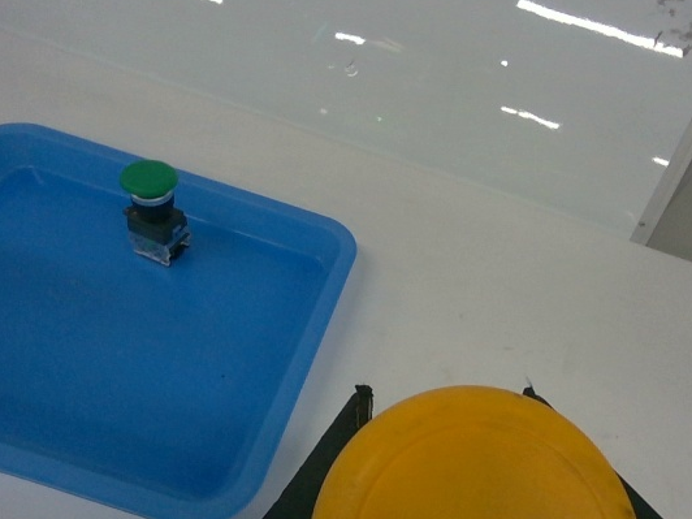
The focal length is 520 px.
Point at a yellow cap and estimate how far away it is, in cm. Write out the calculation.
Location: (470, 488)
Endpoints: (323, 489), (622, 489)
Size in the image = 622 - 323 = 299 px
Physical size ≈ 4.0 cm
Distance from the camera = focal length × physical size / size in the image = 520 × 4.0 / 299 = 7.0 cm
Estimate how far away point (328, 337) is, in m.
0.397
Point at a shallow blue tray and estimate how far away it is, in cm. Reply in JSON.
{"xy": [137, 383], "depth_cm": 33.9}
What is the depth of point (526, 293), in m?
0.477
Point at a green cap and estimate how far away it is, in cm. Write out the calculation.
Location: (146, 178)
Endpoints: (120, 179), (177, 179)
Size in the image = 177 - 120 = 57 px
Physical size ≈ 3.7 cm
Distance from the camera = focal length × physical size / size in the image = 520 × 3.7 / 57 = 33.8 cm
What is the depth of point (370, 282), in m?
0.442
